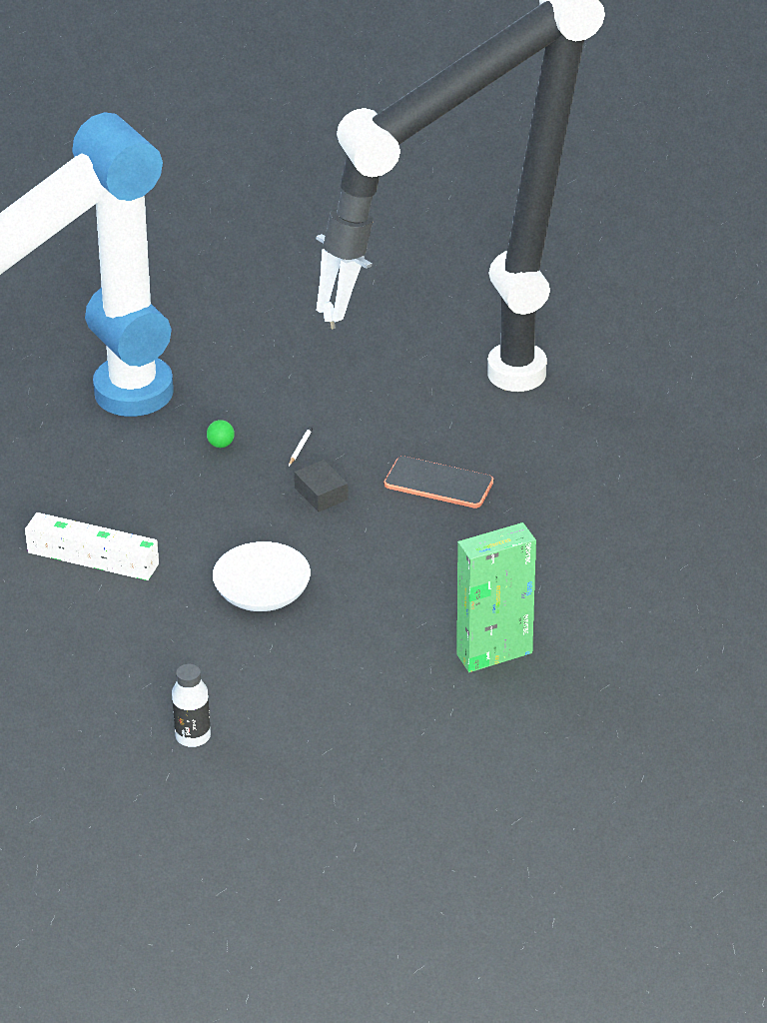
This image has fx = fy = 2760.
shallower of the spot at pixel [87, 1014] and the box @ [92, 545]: the spot at pixel [87, 1014]
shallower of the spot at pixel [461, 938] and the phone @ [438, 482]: the spot at pixel [461, 938]
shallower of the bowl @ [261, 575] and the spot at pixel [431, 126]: the bowl @ [261, 575]
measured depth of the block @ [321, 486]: 3.85 metres
